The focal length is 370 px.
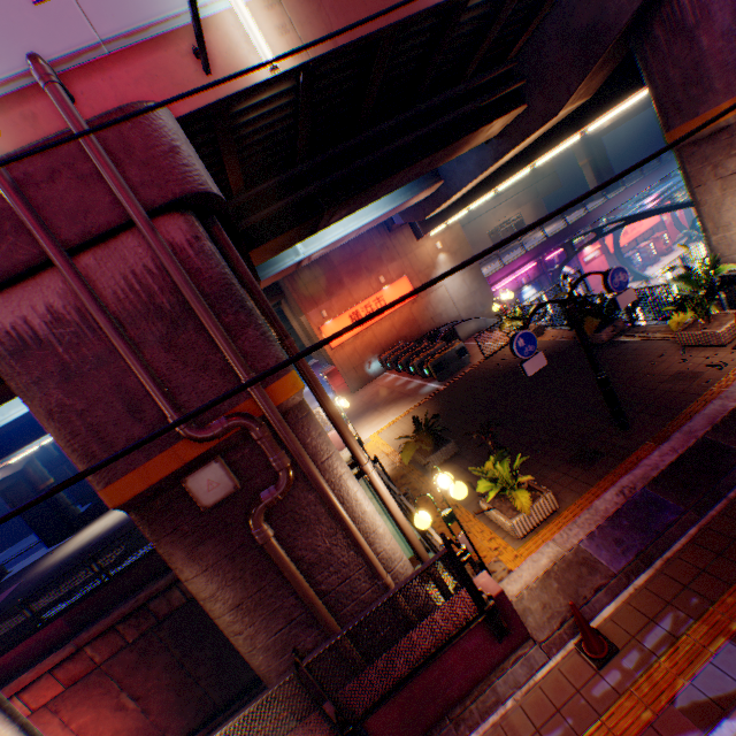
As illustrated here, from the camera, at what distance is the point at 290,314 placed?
99.2 ft

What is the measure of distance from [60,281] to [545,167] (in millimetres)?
65645

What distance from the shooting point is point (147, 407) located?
522 centimetres

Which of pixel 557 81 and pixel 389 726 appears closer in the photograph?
pixel 389 726

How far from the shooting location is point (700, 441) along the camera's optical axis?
6.70 meters

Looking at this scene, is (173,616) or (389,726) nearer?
(389,726)

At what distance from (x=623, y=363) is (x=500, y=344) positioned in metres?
6.18

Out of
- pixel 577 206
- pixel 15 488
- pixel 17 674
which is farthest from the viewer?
pixel 577 206

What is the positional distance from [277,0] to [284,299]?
22185 mm

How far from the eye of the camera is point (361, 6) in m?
6.37

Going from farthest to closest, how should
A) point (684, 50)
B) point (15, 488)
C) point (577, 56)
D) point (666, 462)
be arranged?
point (15, 488), point (577, 56), point (684, 50), point (666, 462)

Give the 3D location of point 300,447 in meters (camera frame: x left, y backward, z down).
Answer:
(1.02, -5.58, 1.21)

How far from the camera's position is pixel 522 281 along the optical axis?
3112 centimetres

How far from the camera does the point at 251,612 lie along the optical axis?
585 centimetres

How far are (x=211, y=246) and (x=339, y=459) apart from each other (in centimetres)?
388

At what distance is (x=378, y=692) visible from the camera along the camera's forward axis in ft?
16.0

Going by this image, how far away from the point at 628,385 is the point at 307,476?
333 inches

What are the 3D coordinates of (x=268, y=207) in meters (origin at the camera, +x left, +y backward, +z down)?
(2.46, -9.11, -3.97)

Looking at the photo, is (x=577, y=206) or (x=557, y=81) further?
(x=577, y=206)

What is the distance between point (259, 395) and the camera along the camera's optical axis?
534cm

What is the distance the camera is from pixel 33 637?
1309 centimetres

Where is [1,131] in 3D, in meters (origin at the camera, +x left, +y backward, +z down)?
(5.16, -5.18, -3.33)

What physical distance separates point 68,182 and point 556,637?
9.08m
